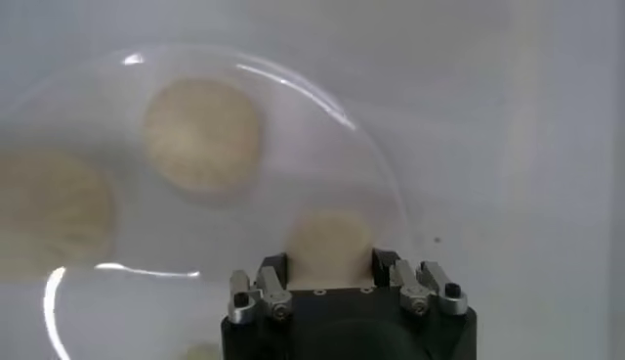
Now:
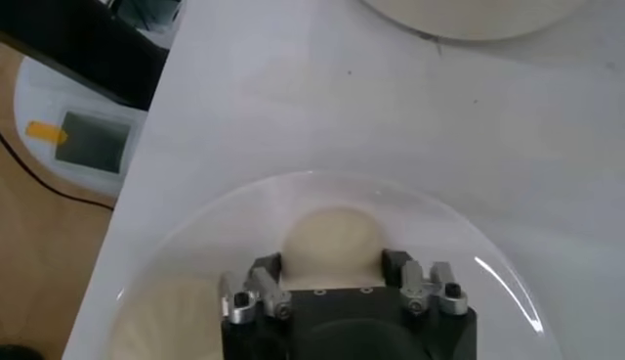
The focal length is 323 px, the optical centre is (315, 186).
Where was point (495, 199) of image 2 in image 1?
[362, 82]
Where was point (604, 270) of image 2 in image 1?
[449, 142]
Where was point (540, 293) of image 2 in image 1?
[399, 163]
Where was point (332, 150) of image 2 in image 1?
[203, 32]
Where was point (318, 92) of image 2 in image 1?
out of view
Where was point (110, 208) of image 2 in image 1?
out of view
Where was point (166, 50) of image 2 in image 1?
out of view
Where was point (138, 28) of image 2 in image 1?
out of view
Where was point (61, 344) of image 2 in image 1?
out of view
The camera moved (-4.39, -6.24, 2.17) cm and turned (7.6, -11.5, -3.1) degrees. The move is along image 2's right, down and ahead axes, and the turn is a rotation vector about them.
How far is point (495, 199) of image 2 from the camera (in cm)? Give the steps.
In image 1: (362, 82)
Lens distortion: small
With the camera's turn undone = (362, 82) rotated by (-7.6, 11.5, 3.1) degrees = (433, 128)
Parallax in y = 128 − 199 = -71 px
Pixels from centre = 128 − 186 = -58 px
Depth = (focal length × move down − pixels from centre × move ahead) / parallax = (323 × (-6.24) − (-58) × 2.17) / (-71) = (-2015.52 − (-125.86)) / (-71) = -1889.66 / (-71) = 26.6 cm
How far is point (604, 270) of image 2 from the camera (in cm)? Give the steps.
In image 1: (449, 142)
Lens distortion: small
With the camera's turn undone = (449, 142) rotated by (-7.6, 11.5, 3.1) degrees = (533, 193)
Parallax in y = 193 − 270 = -77 px
Pixels from centre = 193 − 186 = 7 px
Depth = (focal length × move down − pixels from centre × move ahead) / parallax = (323 × (-6.24) − 7 × 2.17) / (-77) = (-2015.52 − 15.19) / (-77) = -2030.71 / (-77) = 26.4 cm
